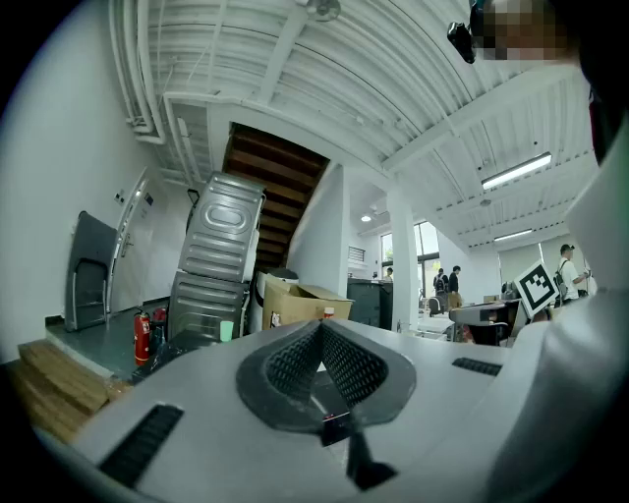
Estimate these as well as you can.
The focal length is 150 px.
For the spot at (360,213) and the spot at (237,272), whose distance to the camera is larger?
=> The spot at (360,213), I'd say.
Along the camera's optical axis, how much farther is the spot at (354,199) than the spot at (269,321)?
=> 3.01 meters more distance.
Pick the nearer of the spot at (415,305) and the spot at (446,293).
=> I'd say the spot at (415,305).
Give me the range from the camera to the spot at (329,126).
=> I'd estimate 1.35 meters.
